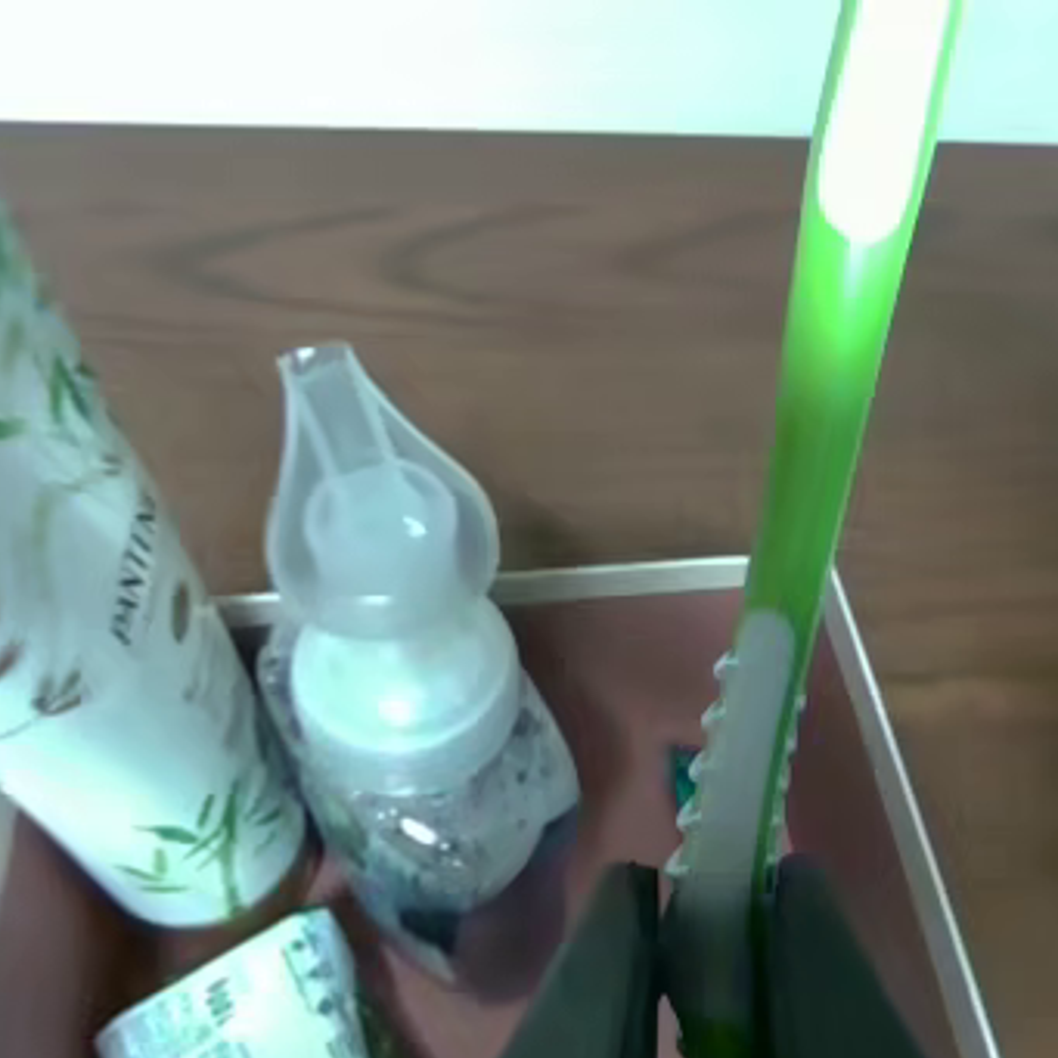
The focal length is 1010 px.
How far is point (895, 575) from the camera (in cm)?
37.3
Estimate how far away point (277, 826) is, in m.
0.241
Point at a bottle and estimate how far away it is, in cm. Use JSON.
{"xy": [417, 730], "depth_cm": 18.1}
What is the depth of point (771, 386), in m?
0.423
